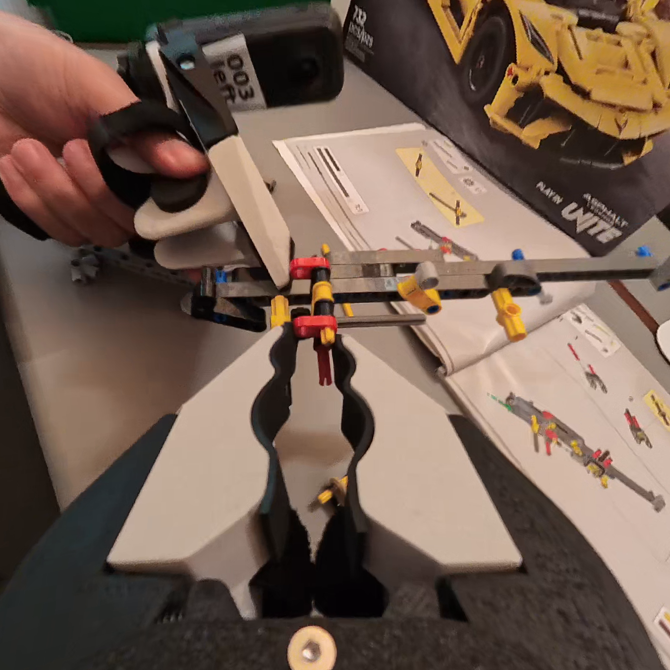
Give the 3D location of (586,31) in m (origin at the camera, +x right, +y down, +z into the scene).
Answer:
(0.205, -0.244, 0.369)

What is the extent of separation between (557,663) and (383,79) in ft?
1.805

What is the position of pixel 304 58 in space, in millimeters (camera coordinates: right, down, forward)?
(-18, -152, 244)

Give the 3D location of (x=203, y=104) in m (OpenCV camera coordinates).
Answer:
(-0.056, -0.094, 0.177)

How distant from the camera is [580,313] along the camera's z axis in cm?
37.9

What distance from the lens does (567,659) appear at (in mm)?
49

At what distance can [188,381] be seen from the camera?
237mm

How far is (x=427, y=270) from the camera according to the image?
0.156 metres

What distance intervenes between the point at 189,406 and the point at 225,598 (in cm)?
5.0

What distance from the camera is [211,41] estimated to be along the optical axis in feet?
0.767

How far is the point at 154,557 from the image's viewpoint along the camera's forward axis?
0.059 metres

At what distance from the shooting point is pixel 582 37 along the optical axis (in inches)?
14.64

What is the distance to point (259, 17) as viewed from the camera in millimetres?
237

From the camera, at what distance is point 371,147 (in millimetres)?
427
